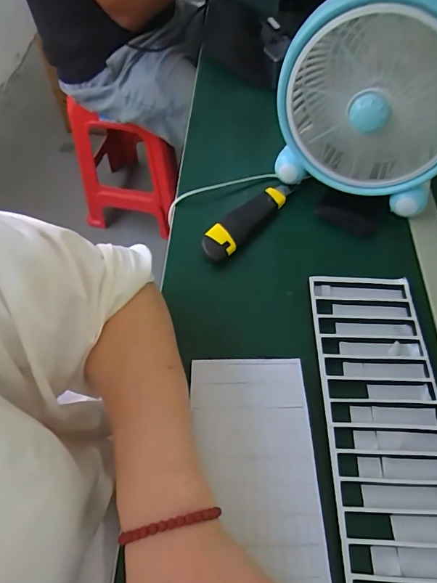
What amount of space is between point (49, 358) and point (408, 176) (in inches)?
16.79

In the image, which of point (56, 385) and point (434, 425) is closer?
point (56, 385)

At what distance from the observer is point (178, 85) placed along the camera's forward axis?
39.08 inches

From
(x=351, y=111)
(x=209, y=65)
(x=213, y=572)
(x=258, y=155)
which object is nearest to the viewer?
(x=213, y=572)

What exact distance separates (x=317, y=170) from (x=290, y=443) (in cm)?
33.7

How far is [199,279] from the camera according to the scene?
51.2 centimetres

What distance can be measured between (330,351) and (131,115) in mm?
877

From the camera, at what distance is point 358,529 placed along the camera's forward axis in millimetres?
330

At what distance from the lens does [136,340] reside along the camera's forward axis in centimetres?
33.9

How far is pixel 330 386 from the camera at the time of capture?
1.316 feet

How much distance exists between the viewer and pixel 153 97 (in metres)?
1.064

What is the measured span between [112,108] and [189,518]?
1.056m

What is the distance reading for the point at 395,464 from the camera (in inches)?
14.14

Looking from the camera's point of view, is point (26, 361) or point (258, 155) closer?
point (26, 361)

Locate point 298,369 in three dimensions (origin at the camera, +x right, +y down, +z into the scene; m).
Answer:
(0.078, 0.076, 0.409)

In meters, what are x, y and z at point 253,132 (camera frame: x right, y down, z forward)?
(0.083, -0.368, 1.006)

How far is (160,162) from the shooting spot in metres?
1.296

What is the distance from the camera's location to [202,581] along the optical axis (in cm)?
23.4

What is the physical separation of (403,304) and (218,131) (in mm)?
750

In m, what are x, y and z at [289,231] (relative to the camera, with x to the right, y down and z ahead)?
(0.088, -0.073, 0.529)

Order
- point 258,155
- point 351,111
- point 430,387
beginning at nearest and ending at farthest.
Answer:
point 430,387, point 351,111, point 258,155

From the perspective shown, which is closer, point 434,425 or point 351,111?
point 434,425

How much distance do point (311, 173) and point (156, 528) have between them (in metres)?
0.440
